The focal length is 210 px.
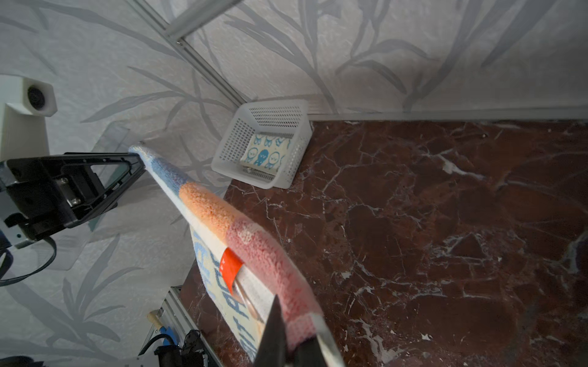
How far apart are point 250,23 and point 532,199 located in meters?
0.64

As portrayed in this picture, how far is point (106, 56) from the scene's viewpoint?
1.842 ft

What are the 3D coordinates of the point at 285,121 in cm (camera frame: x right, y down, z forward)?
(-0.5, -20.1, 70.0)

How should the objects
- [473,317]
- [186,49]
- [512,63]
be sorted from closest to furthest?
1. [473,317]
2. [512,63]
3. [186,49]

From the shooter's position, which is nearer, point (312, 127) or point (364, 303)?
point (364, 303)

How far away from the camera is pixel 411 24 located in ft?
1.17

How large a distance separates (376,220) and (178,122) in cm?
68.7

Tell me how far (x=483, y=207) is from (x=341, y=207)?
25.9cm

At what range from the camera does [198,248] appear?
0.15 meters

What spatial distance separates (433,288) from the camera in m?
0.36

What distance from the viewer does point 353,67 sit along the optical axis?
486 millimetres

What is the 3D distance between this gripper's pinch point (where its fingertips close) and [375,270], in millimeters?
389

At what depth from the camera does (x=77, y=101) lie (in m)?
0.54

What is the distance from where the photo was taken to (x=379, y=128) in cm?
53.4

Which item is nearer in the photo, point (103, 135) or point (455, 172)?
point (455, 172)

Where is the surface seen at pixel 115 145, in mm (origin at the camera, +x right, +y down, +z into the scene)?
(-460, -99, 555)

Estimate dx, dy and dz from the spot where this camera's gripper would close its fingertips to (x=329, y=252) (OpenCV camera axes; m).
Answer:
(0.101, 0.100, 0.395)

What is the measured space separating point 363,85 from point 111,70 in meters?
0.68

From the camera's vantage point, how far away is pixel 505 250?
328mm

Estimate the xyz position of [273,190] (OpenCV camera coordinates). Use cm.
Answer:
(-4.4, 1.8, 67.1)

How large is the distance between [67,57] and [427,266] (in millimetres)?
923

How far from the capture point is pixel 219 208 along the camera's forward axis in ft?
0.43

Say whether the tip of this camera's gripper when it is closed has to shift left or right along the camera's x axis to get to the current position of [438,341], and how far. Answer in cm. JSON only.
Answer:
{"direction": "right", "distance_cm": 24.6}

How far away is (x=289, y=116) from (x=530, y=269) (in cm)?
60.2

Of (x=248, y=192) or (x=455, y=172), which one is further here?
(x=248, y=192)

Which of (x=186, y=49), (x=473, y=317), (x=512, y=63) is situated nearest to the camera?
(x=473, y=317)

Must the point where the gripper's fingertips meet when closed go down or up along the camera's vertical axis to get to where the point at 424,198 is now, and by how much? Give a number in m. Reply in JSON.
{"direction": "up", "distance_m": 0.023}
